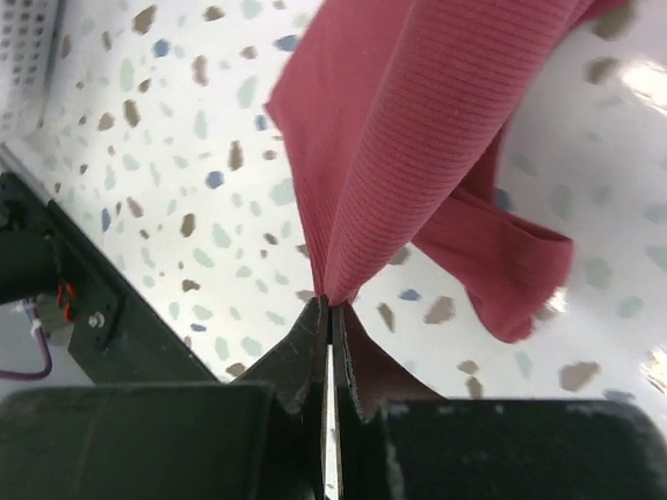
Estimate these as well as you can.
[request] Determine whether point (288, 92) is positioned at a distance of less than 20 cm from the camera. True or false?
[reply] false
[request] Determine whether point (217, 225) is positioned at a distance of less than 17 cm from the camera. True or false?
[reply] false
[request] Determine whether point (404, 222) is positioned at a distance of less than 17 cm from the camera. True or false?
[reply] true
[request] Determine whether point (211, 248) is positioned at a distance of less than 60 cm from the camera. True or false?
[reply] true
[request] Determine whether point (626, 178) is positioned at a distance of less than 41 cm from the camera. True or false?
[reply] true
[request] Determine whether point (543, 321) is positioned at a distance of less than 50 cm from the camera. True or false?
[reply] true
